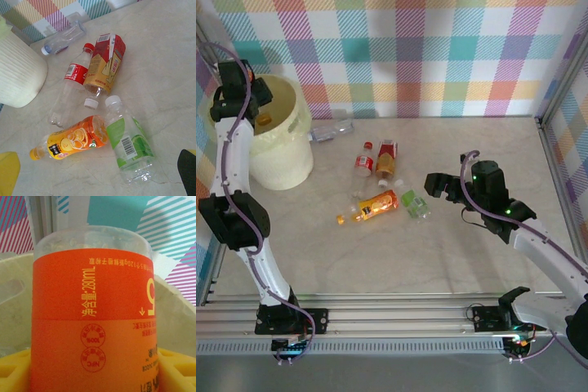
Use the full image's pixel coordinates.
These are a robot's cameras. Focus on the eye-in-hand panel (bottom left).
> Required end-effector translation to the orange-labelled bottle at <91, 318>?
0.1 inches left; 1.5 inches up; 0.8 inches back.
